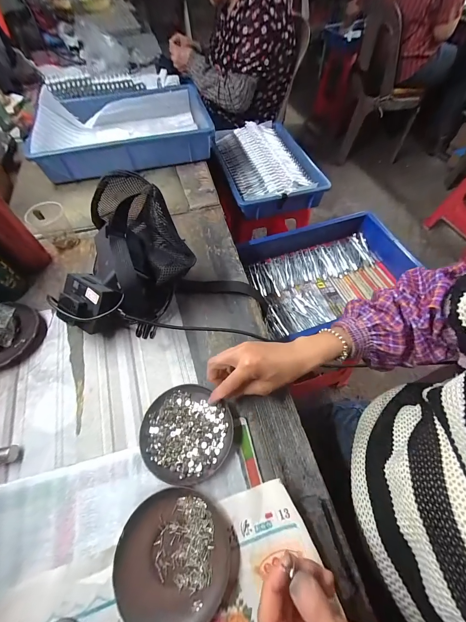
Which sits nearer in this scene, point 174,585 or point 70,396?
point 174,585

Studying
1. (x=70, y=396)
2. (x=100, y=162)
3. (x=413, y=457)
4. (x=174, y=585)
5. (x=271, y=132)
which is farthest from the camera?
(x=271, y=132)

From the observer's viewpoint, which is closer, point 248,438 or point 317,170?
point 248,438

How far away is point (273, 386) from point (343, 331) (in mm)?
126

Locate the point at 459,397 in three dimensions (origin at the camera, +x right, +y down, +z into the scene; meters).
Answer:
(0.231, 0.088, 0.257)

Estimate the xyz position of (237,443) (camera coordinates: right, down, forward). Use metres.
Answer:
(0.006, 0.174, 0.332)

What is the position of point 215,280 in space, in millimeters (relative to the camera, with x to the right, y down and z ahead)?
(-32, -56, 468)

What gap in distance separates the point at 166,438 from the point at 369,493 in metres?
0.288

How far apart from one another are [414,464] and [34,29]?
1.669m

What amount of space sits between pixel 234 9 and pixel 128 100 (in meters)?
0.519

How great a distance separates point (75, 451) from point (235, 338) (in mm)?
265

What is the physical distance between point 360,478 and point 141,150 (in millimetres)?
781

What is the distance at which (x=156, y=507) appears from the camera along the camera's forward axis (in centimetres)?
29.0

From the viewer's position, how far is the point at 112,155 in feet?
1.928

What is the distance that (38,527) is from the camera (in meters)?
0.286

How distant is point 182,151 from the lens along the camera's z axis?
2.114 ft

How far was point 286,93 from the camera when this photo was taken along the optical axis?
0.987 metres

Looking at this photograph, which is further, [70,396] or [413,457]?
[70,396]

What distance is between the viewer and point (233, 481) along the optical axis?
30.6cm

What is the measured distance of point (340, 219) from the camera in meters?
0.682

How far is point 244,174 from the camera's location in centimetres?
79.5

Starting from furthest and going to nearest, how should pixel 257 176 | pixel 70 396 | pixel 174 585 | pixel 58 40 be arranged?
pixel 58 40 > pixel 257 176 > pixel 70 396 > pixel 174 585

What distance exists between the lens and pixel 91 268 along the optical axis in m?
0.499
